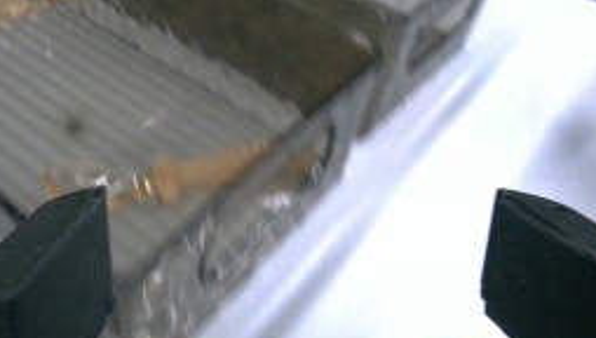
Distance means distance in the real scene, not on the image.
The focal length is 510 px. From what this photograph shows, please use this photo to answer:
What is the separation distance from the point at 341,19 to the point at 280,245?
11.1cm

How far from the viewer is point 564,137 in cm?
32.5

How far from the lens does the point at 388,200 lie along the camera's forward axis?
268 millimetres

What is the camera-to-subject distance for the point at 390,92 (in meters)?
0.281

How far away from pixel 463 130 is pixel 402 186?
0.067m

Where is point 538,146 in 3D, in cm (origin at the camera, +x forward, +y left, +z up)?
(31.5, -14.1, 1.3)

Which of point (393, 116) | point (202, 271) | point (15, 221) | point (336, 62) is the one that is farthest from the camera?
point (393, 116)

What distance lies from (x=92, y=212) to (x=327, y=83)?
0.610 ft

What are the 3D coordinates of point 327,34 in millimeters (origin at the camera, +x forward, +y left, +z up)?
(235, -13, 61)

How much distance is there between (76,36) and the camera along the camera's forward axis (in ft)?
1.054

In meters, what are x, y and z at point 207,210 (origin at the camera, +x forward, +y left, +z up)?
(0.152, 0.027, -0.012)

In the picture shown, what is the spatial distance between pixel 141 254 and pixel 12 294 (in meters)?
0.169

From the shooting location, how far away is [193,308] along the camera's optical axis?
0.184m

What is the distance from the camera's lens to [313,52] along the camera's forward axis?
0.248 metres

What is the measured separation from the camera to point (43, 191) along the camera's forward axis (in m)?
0.237

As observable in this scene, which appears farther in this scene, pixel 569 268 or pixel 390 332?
pixel 390 332

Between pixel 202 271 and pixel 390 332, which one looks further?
pixel 390 332

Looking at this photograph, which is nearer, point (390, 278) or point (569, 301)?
point (569, 301)

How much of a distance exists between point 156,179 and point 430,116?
6.74 inches

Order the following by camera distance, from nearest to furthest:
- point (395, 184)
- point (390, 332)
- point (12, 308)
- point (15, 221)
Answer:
point (12, 308) < point (15, 221) < point (390, 332) < point (395, 184)

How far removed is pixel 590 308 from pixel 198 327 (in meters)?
0.157

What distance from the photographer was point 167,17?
0.953 feet

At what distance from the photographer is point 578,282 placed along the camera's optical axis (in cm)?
7.6
